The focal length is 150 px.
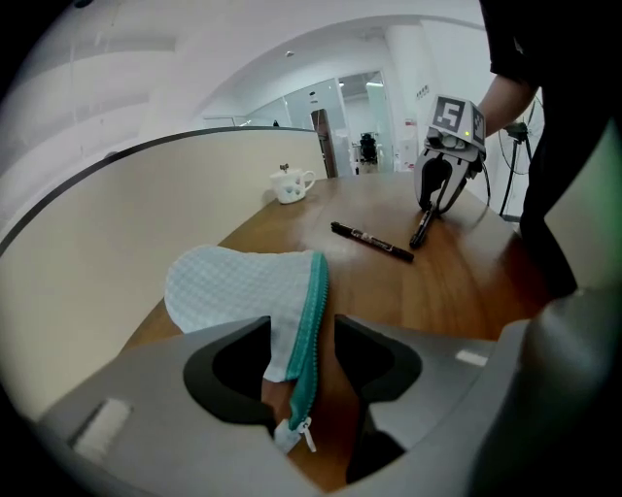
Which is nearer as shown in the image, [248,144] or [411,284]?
[411,284]

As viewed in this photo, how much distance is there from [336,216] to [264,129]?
458 millimetres

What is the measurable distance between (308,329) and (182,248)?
0.295m

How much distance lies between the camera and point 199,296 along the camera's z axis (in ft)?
0.388

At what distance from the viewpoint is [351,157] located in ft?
9.925

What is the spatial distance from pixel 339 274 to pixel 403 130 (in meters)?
2.924

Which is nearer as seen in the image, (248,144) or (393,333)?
(393,333)

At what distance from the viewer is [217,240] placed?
1.043 ft

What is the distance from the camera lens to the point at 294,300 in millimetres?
127

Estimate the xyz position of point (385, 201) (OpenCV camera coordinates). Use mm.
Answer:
(172, -101, 296)

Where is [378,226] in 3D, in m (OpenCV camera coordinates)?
(0.116, -0.033, 0.226)

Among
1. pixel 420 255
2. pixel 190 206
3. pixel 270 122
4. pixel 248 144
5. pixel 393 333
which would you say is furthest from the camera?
pixel 270 122

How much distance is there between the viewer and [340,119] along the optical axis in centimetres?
258.2

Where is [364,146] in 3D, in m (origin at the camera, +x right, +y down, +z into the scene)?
(1.467, -2.600, 3.201)

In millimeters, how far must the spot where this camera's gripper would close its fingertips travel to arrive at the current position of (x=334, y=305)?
33

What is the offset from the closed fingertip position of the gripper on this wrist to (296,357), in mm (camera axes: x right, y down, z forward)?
(-16, 26, -20)

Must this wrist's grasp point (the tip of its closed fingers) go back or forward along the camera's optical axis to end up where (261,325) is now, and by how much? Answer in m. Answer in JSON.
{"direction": "back", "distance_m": 0.031}

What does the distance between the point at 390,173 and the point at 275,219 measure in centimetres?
47.1

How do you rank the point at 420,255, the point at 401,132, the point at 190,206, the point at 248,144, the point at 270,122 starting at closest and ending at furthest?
the point at 420,255 → the point at 190,206 → the point at 248,144 → the point at 401,132 → the point at 270,122

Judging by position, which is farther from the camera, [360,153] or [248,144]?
[360,153]

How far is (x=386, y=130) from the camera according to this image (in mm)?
2543

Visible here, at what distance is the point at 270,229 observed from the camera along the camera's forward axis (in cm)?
31.1

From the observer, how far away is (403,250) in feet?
0.520

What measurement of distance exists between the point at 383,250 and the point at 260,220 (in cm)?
30.0

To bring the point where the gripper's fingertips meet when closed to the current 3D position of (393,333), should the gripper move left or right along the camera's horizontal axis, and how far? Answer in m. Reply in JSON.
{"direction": "right", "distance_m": 0.034}

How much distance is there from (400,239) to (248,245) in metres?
0.266

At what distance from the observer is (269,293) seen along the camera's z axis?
139 mm
